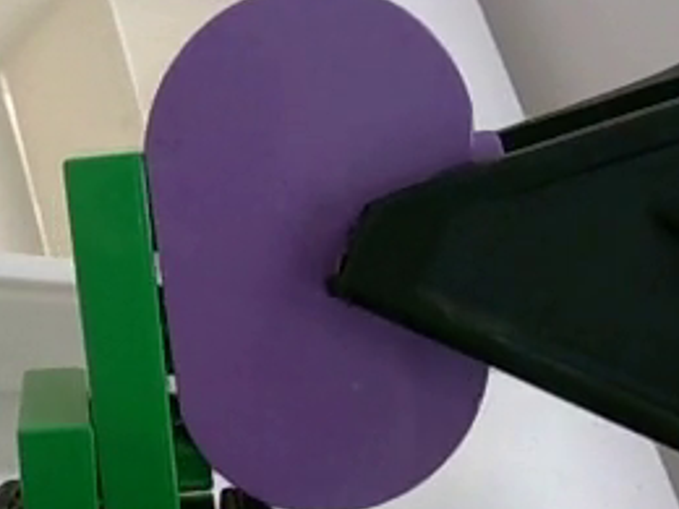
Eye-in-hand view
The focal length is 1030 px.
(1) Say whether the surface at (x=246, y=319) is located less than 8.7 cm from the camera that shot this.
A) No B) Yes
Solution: A
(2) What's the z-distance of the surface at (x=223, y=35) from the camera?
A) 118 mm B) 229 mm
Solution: A
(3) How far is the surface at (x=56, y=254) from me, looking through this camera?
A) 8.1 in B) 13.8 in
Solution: B
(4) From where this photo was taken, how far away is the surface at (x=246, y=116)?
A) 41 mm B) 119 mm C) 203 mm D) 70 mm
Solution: B
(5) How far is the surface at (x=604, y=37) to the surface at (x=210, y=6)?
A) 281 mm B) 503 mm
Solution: B
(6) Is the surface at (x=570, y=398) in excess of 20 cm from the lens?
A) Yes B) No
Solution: B
